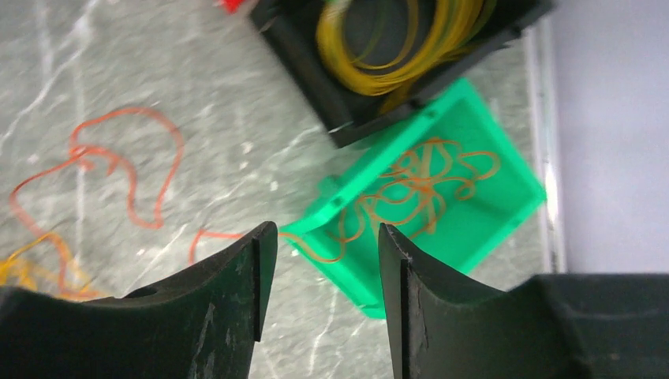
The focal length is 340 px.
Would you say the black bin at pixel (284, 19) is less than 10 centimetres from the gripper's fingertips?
no
